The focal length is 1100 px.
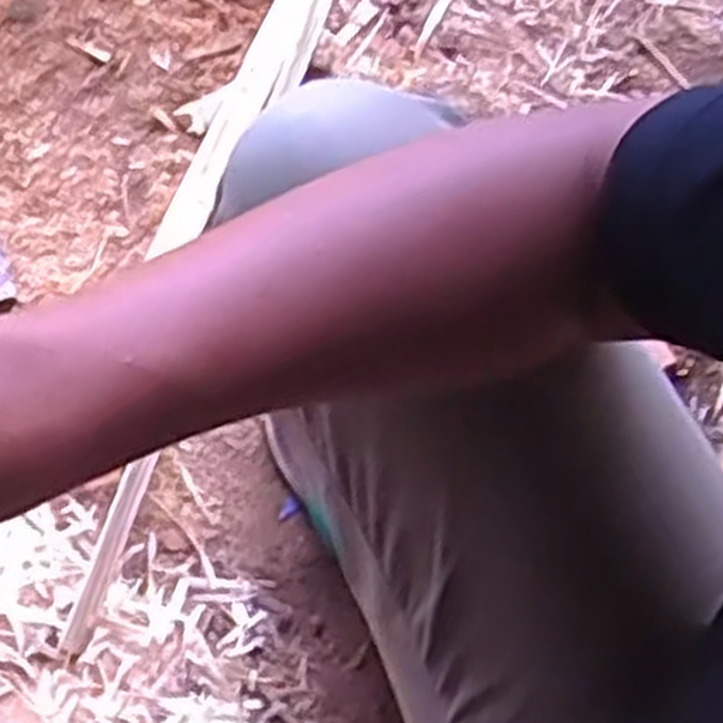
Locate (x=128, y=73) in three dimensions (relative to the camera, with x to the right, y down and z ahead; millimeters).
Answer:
(-209, -258, 959)

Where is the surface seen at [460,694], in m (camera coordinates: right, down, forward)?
(0.044, 0.152, 0.519)

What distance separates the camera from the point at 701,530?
18.93 inches

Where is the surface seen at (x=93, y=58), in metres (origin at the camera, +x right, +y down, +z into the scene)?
(-0.242, -0.273, 0.961)

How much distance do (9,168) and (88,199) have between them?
75mm

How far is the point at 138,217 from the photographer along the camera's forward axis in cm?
91.7

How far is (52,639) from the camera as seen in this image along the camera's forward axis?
75.8 cm

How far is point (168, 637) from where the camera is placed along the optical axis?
78.7 cm

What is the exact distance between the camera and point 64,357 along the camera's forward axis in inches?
12.17

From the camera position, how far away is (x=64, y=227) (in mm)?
904

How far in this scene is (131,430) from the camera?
324 millimetres

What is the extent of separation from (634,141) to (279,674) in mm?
550

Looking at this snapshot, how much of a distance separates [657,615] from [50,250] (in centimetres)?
59.3

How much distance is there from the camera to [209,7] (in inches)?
39.76

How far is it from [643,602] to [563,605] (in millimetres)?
33

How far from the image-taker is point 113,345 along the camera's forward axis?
0.32 metres
